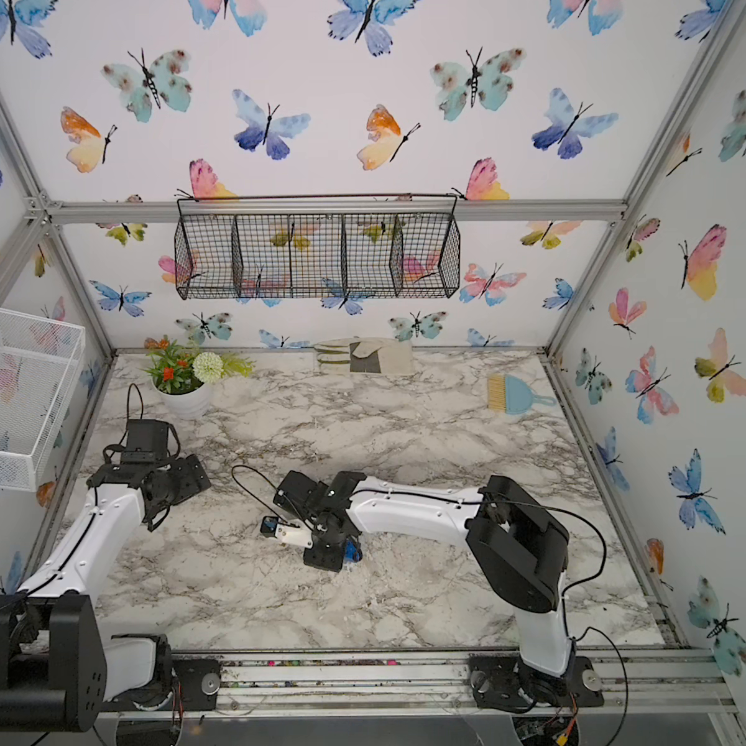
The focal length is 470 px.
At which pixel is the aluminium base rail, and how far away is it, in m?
(133, 674), 0.596 m
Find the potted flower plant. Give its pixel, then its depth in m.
(182, 377), 0.986 m
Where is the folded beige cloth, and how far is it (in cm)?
(373, 355), 122.3 cm
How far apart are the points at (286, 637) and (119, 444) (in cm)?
43.5
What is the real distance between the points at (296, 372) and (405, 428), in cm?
30.8
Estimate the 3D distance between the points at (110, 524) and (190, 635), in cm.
38.2
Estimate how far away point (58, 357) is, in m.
0.84
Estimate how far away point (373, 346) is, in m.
1.25
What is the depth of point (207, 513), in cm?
94.9
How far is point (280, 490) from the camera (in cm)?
71.5
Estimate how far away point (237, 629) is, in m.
0.81
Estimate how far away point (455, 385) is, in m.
1.17
